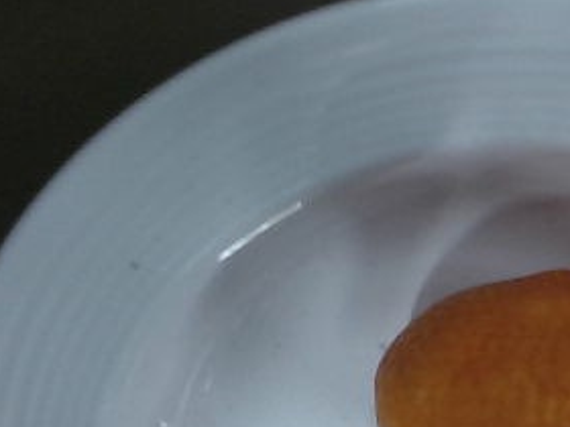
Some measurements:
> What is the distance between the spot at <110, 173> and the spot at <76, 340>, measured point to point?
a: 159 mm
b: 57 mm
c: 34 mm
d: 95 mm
c
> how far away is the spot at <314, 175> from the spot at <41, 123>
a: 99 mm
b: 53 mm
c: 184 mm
b
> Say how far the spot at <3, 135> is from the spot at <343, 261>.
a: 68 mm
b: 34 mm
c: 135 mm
a
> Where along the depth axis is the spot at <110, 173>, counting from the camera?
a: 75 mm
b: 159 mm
b
